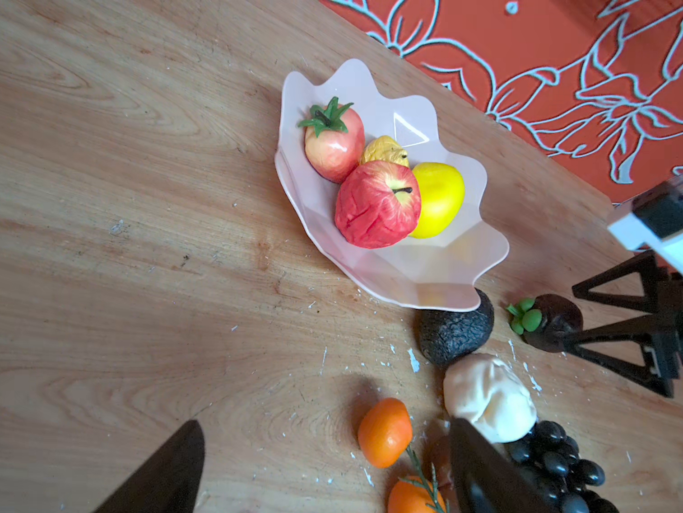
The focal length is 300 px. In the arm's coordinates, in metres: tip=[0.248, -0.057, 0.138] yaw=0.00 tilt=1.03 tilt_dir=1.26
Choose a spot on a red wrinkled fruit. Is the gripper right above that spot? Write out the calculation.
Red wrinkled fruit: pixel (379, 193)
Where the gripper would land: (235, 435)
Gap right in the picture ≈ 0.081 m
Gap up in the picture ≈ 0.162 m
Picture right, in the arm's axes = (cos(yaw), sin(yaw)) = (cos(0.00), sin(0.00)) = (1.000, 0.000)
Picture up, in the arm's axes = (-sin(yaw), cos(yaw)) = (0.000, 1.000)
Move = gap right × picture right + gap up × picture up = 0.081 × (1.000, 0.000) + 0.162 × (0.000, 1.000) = (0.081, 0.162) m
New position = tip + move = (0.248, -0.057) + (0.081, 0.162) = (0.329, 0.105) m
Length of the move = √(0.081² + 0.162²) = 0.181 m
Lined up (within 0.02 m)? 0.181 ≥ 0.02, so no
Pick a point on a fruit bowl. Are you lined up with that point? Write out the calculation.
Fruit bowl: pixel (421, 274)
Where the gripper would land: (235, 435)
Gap right in the picture ≈ 0.158 m
Gap up in the picture ≈ 0.129 m
Picture right, in the arm's axes = (cos(yaw), sin(yaw)) = (cos(0.00), sin(0.00)) = (1.000, 0.000)
Picture up, in the arm's axes = (-sin(yaw), cos(yaw)) = (0.000, 1.000)
Move = gap right × picture right + gap up × picture up = 0.158 × (1.000, 0.000) + 0.129 × (0.000, 1.000) = (0.158, 0.129) m
New position = tip + move = (0.248, -0.057) + (0.158, 0.129) = (0.406, 0.072) m
Length of the move = √(0.158² + 0.129²) = 0.204 m
Lined up (within 0.02 m)? 0.204 ≥ 0.02, so no
